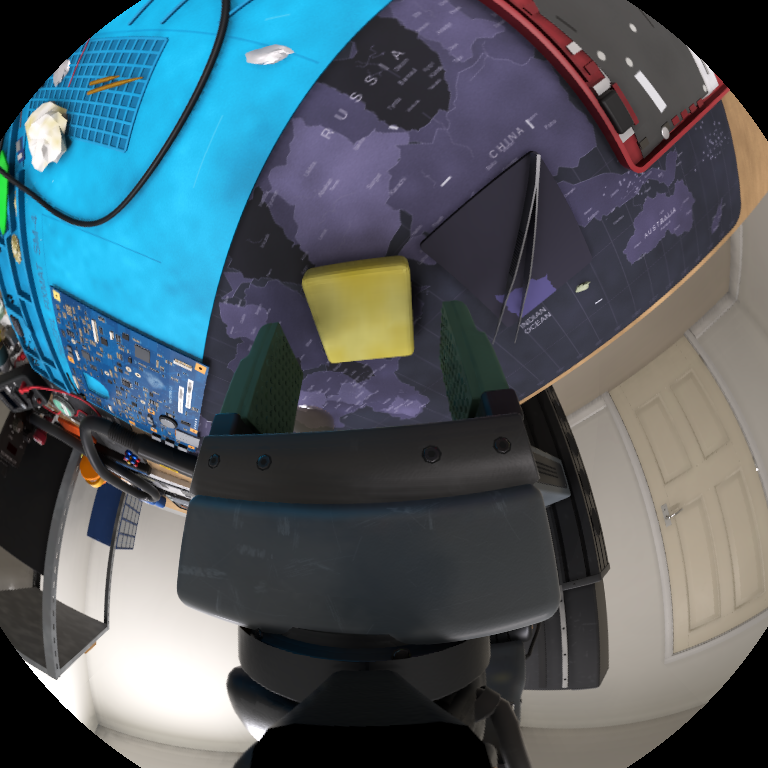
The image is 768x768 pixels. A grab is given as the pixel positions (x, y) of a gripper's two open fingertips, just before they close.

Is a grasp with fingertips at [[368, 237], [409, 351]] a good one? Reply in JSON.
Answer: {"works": true}

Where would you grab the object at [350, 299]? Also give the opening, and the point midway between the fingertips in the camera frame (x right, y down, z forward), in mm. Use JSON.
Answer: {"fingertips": [[300, 317], [430, 301]], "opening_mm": 76, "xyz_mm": [-12, -43, 150]}

